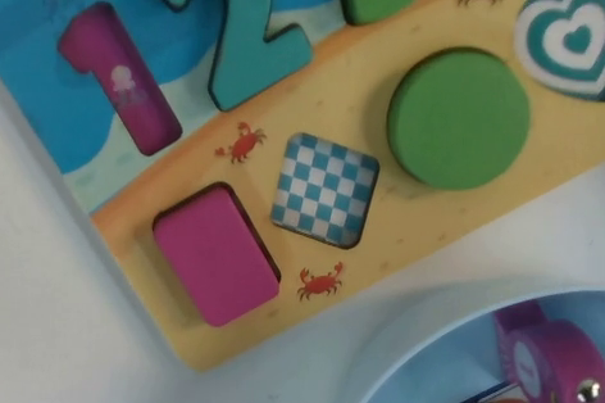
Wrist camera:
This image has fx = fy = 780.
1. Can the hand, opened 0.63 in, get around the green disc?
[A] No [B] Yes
[A]
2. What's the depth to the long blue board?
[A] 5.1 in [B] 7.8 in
[B]
